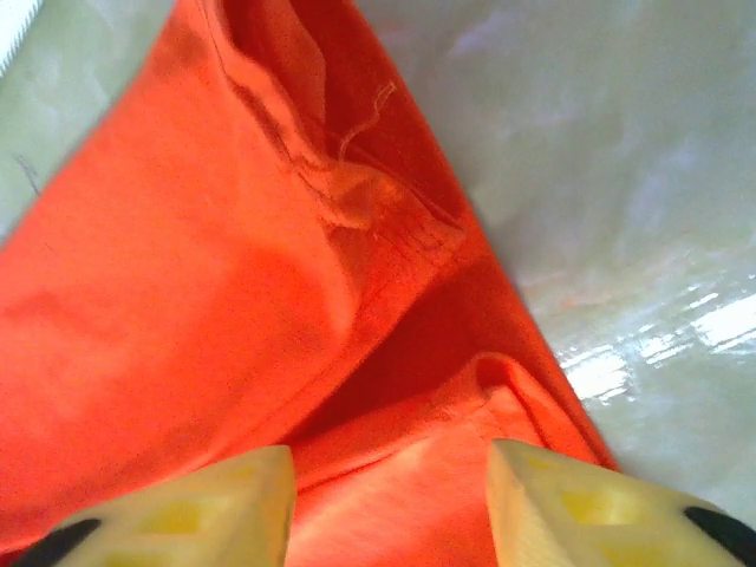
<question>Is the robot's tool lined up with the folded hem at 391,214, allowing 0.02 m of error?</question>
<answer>no</answer>
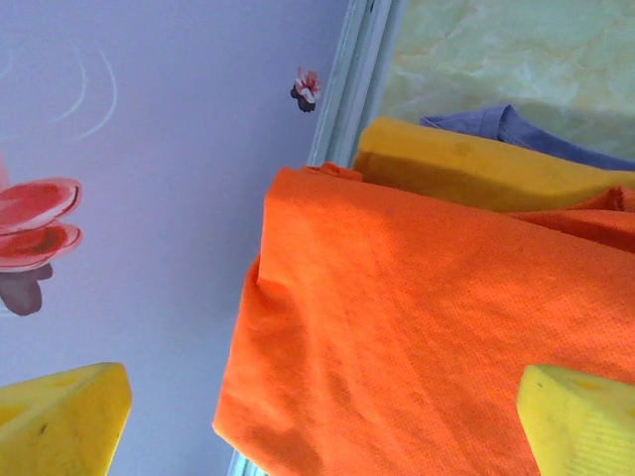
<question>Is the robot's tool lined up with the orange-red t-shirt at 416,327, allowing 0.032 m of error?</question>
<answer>no</answer>
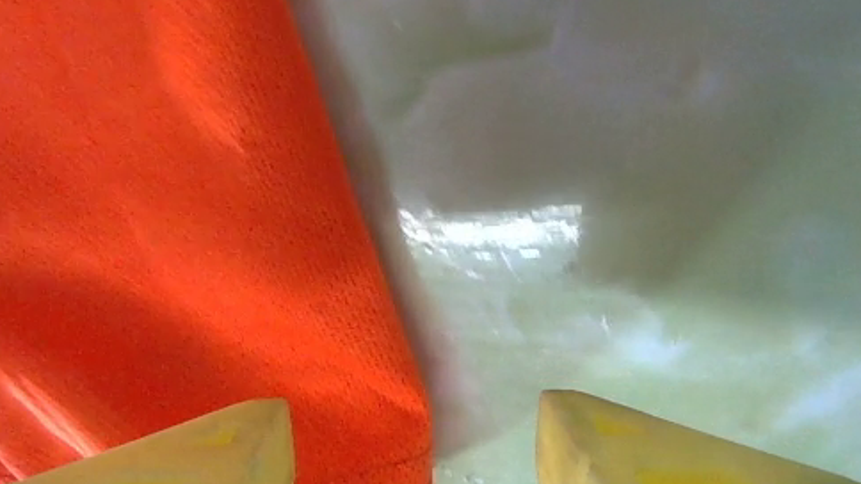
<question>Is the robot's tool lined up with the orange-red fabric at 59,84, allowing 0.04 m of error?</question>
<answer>no</answer>
